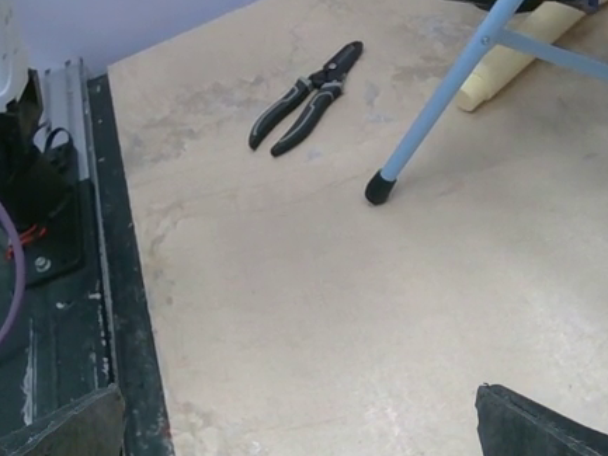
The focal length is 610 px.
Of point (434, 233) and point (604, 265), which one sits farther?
point (434, 233)

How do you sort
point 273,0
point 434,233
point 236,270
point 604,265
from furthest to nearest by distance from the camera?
point 273,0 > point 236,270 > point 434,233 > point 604,265

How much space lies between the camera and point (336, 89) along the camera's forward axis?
0.613 meters

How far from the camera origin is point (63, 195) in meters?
0.596

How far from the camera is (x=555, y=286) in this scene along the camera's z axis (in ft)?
1.338

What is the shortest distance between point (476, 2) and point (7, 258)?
48.2cm

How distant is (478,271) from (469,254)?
17mm

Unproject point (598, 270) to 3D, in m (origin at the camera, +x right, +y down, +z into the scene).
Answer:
(0.199, 0.028, 0.407)

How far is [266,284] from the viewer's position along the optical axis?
18.91 inches

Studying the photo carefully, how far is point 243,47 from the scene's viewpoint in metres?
0.739

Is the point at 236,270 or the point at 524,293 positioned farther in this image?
the point at 236,270

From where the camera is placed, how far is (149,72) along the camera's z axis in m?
0.762

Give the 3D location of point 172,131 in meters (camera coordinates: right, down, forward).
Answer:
(-0.142, -0.104, 0.661)

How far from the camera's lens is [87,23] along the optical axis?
78.1cm

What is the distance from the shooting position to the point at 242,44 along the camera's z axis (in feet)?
2.442

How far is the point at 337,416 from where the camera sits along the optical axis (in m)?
0.389

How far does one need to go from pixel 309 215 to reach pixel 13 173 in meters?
0.262

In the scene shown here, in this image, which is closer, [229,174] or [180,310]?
[180,310]

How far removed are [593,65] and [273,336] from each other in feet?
0.976

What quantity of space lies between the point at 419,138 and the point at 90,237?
1.038 ft

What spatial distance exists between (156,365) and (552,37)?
0.455m

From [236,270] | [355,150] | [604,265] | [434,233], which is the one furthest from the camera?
[355,150]

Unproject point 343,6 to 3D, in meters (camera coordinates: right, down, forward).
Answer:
(0.047, -0.265, 0.739)
